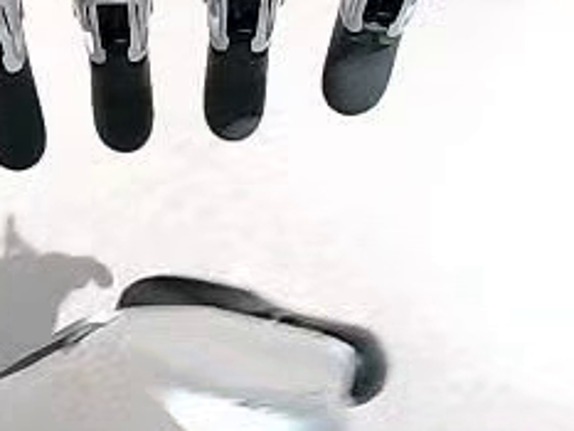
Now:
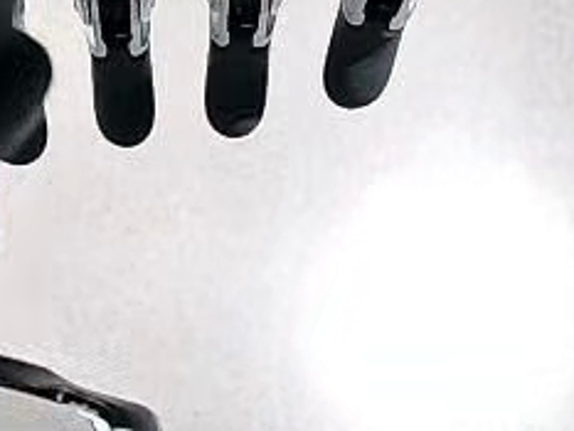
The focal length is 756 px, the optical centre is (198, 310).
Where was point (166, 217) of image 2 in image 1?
[389, 112]
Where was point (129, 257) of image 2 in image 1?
[346, 162]
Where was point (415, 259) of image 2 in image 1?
out of view
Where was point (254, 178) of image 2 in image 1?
[501, 55]
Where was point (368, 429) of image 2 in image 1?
out of view
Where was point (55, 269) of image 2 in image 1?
[261, 181]
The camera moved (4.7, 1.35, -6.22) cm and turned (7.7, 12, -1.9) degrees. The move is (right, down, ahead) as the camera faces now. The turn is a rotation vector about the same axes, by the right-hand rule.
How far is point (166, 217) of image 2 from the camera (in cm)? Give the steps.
Same point in image 1: (389, 112)
Lens distortion: small
With the camera's turn undone = (389, 112) rotated by (-7.7, -12, 1.9) degrees = (228, 226)
Disparity in x = 228 - 166 = 62 px
Pixels from centre = 228 - 198 = 30 px
Depth = (focal length * move right - pixels from centre * move ahead) / disparity = (756 * 4.7 - 30 * (-6.22)) / 62 = (3553.2 - (-186.6)) / 62 = 3739.8 / 62 = 60.3 cm
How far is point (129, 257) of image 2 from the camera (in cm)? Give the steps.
Same point in image 1: (346, 162)
Lens distortion: small
With the camera's turn undone = (346, 162) rotated by (-7.7, -12, 1.9) degrees = (187, 270)
Disparity in x = 187 - 129 = 58 px
Pixels from centre = 187 - 198 = -11 px
Depth = (focal length * move right - pixels from centre * move ahead) / disparity = (756 * 4.7 - (-11) * (-6.22)) / 58 = (3553.2 - 68.42) / 58 = 3484.78 / 58 = 60.1 cm
